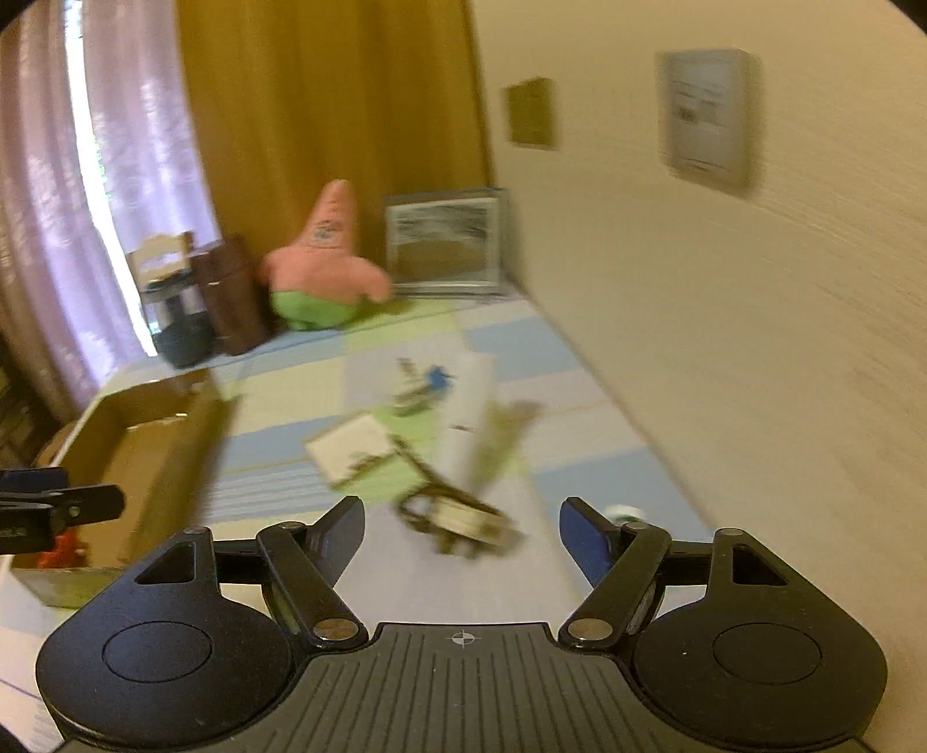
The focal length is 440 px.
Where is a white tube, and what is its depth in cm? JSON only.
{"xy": [464, 416], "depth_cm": 37.2}
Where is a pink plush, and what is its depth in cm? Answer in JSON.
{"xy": [320, 265], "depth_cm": 60.9}
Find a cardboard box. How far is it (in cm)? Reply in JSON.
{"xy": [149, 438], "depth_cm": 49.6}
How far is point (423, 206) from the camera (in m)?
0.654
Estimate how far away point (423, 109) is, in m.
0.604
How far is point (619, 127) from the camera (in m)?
0.285
